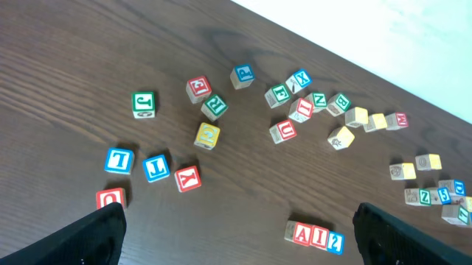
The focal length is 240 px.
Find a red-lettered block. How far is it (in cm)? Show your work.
Position in the image: (187, 177)
Edge pixels: (176, 182), (198, 176)
Size in the image = sqrt((198 - 176)^2 + (182 - 176)^2) = 23 px
Physical size: about 3.1 cm
Depth = focal length * physical size / size in the image = 240 * 3.1 / 23 = 32.3 cm
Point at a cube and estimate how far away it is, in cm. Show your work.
Position in the image: (241, 76)
Edge pixels: (232, 80), (252, 71)
Size in the image = sqrt((252 - 232)^2 + (80 - 71)^2) = 22 px
Physical size: about 3.9 cm
Depth = focal length * physical size / size in the image = 240 * 3.9 / 22 = 42.5 cm
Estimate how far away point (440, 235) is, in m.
0.482
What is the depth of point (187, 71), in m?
0.410
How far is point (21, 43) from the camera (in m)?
0.344
